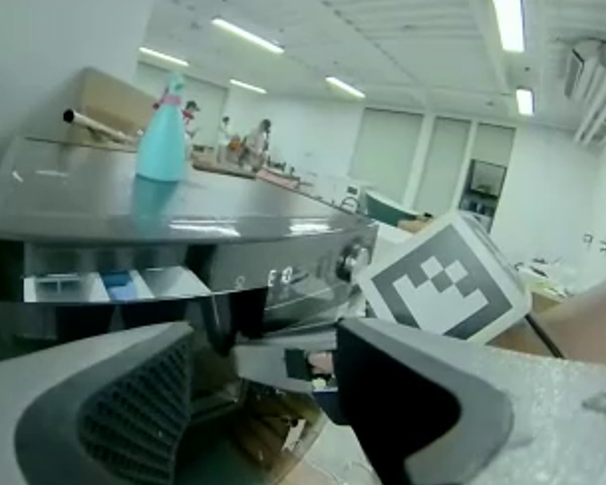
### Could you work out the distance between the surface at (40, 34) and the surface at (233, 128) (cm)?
~465.2 cm.

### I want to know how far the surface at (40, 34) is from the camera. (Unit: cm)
~84.6 cm.

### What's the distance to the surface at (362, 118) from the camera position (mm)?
~5263 mm.

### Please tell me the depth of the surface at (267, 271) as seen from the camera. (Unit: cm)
~35.8 cm.

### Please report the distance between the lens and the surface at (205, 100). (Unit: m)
~4.674 m.

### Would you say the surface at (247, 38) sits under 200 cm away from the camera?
Nope.

